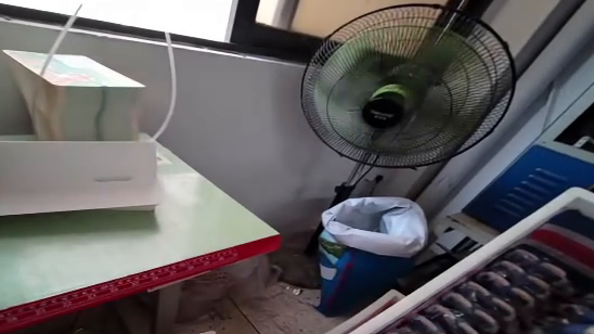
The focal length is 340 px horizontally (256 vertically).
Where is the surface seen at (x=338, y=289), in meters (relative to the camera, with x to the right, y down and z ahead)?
(0.151, 0.587, 1.149)

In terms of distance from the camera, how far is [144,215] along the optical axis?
1.631 ft

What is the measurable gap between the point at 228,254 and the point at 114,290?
0.543ft

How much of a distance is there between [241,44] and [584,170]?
3.451 feet

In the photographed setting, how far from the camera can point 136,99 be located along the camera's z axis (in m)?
0.587

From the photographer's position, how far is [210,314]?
1.091 metres

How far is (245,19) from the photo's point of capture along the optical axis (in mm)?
973

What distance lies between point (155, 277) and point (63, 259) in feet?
0.365

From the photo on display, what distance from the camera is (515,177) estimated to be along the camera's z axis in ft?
3.946

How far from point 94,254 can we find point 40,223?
104 mm

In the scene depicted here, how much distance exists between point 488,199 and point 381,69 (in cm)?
70.7

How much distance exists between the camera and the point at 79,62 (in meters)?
0.646

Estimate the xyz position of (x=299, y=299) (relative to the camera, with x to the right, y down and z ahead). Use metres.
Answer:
(0.012, 0.723, 1.288)

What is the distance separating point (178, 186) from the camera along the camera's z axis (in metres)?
0.592

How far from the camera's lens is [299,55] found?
44.74 inches

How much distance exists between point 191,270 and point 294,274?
3.656ft

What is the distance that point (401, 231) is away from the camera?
1238mm

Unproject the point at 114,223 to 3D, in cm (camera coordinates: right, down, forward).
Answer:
(-26.4, 10.7, 45.7)
